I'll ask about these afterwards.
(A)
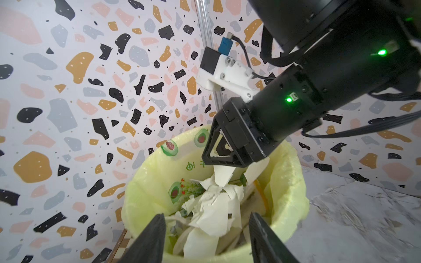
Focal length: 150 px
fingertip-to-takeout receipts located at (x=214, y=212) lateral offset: 11 millimetres right
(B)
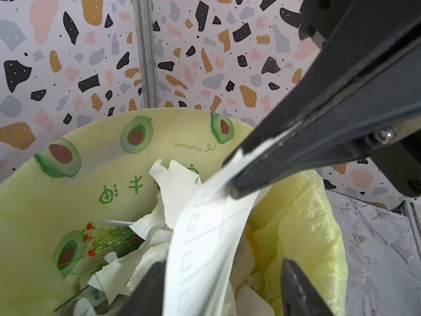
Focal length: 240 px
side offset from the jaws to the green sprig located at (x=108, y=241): 134 millimetres left
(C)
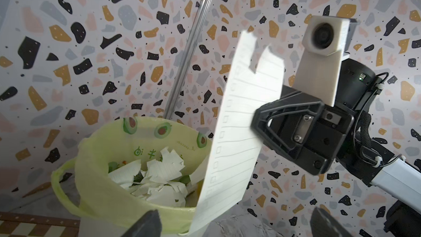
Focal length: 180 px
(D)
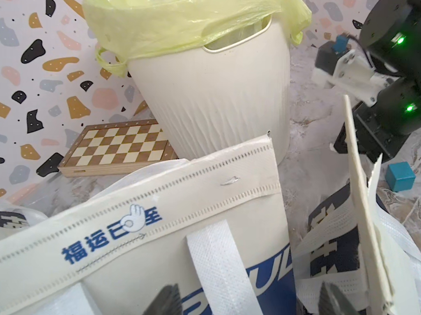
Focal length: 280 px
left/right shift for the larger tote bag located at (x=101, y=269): 82 millimetres left
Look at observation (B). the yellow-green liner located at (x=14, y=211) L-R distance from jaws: 171 millimetres left
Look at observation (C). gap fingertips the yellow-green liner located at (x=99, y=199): 235 millimetres
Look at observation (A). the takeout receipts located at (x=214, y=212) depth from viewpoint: 235 millimetres
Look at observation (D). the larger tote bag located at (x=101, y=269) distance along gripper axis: 42 millimetres
